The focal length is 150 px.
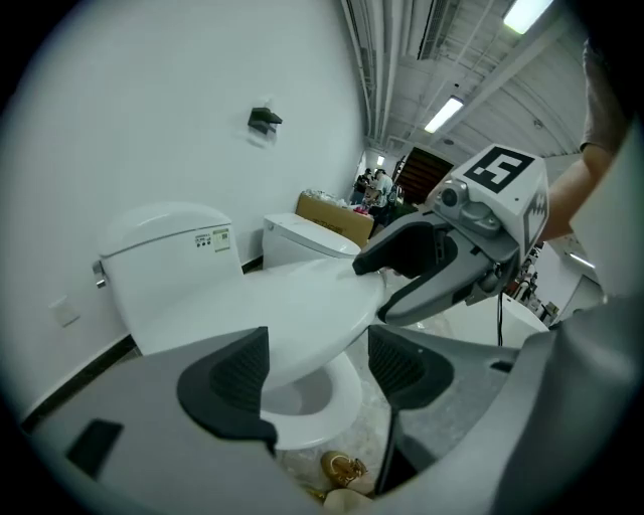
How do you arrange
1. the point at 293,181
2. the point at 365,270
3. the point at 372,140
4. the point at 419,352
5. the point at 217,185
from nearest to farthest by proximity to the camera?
the point at 419,352
the point at 365,270
the point at 217,185
the point at 293,181
the point at 372,140

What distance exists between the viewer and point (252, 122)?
0.609 metres

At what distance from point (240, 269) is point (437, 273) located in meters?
0.568

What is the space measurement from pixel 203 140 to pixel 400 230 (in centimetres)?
80.4

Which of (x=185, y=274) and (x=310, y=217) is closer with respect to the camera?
(x=185, y=274)

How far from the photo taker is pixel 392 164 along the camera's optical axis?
14.865ft

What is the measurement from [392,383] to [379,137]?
15.820ft

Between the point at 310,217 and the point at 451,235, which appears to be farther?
the point at 310,217

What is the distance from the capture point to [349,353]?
0.814 meters

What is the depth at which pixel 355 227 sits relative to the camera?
1522 millimetres

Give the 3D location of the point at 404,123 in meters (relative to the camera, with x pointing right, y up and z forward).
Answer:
(1.925, 3.069, 2.618)

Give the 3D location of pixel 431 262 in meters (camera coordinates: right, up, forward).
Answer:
(0.131, -0.009, 0.159)

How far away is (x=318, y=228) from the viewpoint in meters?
1.163

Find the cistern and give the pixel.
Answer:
(170, 263)

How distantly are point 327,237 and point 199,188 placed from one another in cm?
79.4

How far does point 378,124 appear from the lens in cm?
266.4

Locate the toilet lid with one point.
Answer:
(293, 312)

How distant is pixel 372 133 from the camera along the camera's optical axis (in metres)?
3.217

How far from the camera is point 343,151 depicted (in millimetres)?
2347
